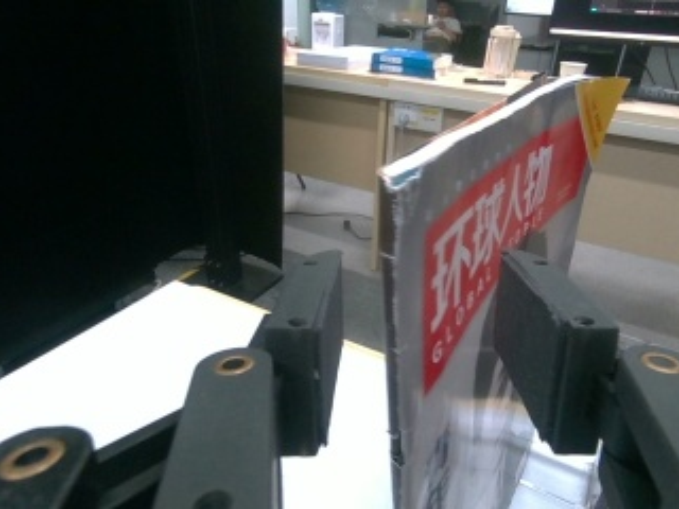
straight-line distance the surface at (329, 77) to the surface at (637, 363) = 1.6 m
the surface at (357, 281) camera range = 1.7 m
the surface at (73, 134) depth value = 1.3 m
